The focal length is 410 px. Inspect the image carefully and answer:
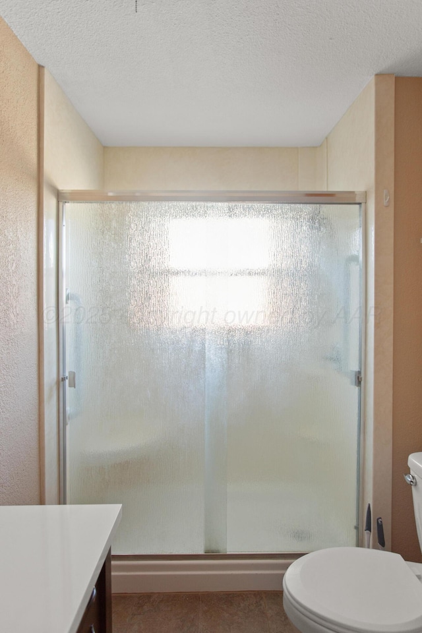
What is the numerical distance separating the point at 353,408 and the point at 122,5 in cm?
187

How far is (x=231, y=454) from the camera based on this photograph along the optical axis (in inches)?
78.3

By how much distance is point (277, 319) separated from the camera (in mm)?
1955

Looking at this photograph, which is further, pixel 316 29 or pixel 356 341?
pixel 356 341

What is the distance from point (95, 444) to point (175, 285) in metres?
0.85

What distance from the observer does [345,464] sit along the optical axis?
1.99 metres

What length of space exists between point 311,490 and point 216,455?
49cm

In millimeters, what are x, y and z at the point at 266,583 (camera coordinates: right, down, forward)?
(263, 1257, 1947)

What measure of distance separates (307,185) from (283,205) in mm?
962

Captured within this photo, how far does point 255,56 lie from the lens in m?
1.67

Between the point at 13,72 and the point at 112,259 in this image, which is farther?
the point at 112,259

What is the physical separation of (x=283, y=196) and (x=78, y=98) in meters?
1.13

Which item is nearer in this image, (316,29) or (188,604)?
(316,29)

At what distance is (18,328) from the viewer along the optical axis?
1599mm

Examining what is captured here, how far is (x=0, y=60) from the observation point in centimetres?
145

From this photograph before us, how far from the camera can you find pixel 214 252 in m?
1.93

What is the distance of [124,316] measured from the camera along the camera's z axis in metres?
1.94

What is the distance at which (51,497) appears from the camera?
1866 millimetres

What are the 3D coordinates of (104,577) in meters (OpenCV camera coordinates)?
(-0.25, 0.61, 0.96)

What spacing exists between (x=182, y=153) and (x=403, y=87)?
54.5 inches

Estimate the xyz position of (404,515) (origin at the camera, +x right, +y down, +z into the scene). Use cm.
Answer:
(88, 90, 188)
